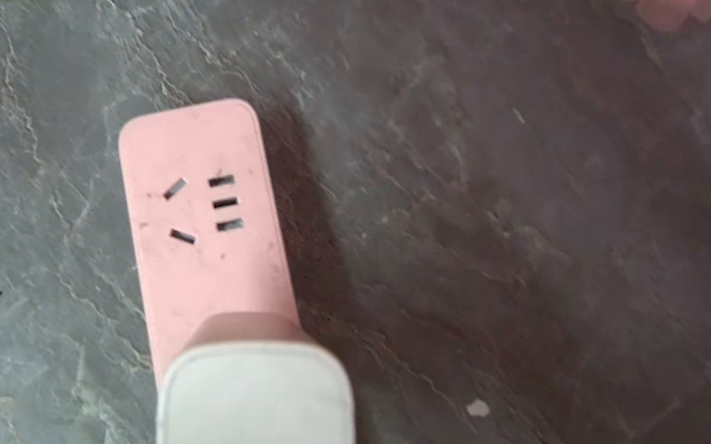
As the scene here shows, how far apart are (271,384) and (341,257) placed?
0.12m

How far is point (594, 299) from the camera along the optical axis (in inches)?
8.44

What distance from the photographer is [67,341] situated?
0.17 metres

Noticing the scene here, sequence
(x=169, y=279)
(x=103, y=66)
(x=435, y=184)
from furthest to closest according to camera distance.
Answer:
(x=435, y=184) → (x=103, y=66) → (x=169, y=279)

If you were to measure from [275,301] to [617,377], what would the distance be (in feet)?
0.42

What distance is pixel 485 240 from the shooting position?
0.677ft

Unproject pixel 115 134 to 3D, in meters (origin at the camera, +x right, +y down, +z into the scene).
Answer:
(-0.085, -0.029, 0.175)

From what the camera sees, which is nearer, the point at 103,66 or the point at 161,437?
the point at 161,437

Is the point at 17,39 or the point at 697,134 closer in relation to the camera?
the point at 17,39

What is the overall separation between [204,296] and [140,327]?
0.124ft

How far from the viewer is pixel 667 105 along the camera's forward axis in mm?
229

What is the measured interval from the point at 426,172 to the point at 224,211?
0.263ft

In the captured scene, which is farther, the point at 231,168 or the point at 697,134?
the point at 697,134

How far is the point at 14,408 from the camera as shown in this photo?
16.0 centimetres

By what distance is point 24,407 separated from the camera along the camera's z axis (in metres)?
0.16

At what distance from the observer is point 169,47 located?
0.18 metres

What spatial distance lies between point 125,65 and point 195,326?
93 millimetres

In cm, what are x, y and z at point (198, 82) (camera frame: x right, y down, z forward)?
(-5.7, -4.7, 18.4)

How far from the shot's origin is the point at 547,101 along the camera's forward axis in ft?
0.71

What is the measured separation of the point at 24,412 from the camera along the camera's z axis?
0.527 ft

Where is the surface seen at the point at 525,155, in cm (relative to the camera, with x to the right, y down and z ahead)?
(5.9, -2.3, 21.3)

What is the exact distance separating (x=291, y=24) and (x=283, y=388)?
0.502ft

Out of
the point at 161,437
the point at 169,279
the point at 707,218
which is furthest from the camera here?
the point at 707,218
